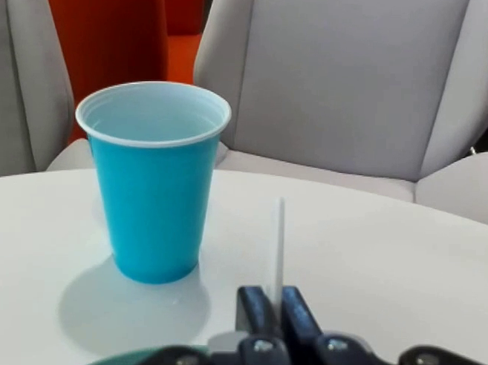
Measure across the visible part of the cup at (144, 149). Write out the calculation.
True size ≈ 13.1 cm
Edges: (118, 267), (160, 81)
Size in the image = √((160 − 118)² + (267 − 81)²) = 191 px
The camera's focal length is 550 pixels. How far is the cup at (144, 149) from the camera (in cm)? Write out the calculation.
Distance = focal length × true size / size in the image = 550 × 13.1 / 191 = 37.7 cm
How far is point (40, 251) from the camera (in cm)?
41.6
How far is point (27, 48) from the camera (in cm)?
91.4
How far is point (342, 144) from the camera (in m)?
1.145
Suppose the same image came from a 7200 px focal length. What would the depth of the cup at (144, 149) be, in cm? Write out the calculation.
Distance = focal length × true size / size in the image = 7200 × 13.1 / 191 = 493.8 cm
